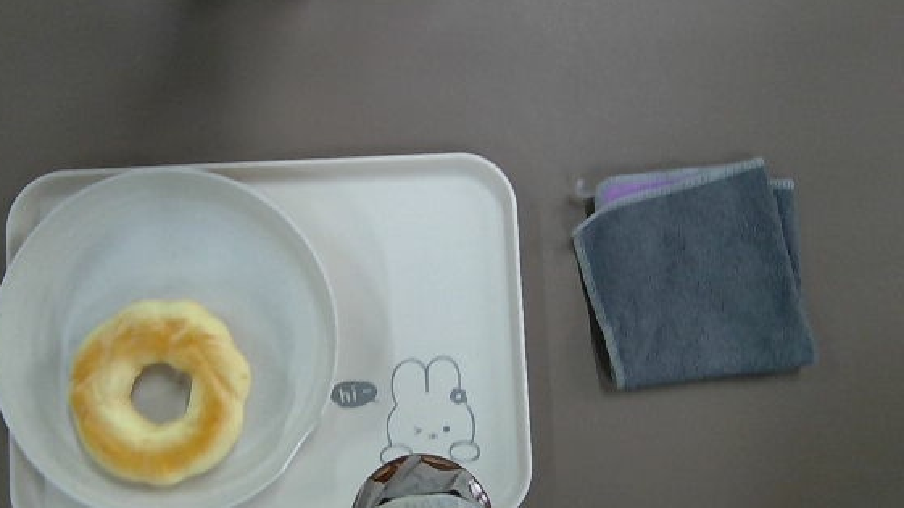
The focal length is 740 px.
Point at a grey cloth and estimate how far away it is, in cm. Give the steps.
Pixel: (687, 252)
Edge pixels: (585, 288), (797, 261)
Apparent span = sqrt((797 - 585)^2 + (288 - 261)^2) = 214 px
Real span: about 13.2 cm
Distance = focal length * real span / apparent span = 740 * 13.2 / 214 = 45.6 cm
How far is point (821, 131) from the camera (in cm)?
47.0
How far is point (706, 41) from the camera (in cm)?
47.3
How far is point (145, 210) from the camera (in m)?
0.45
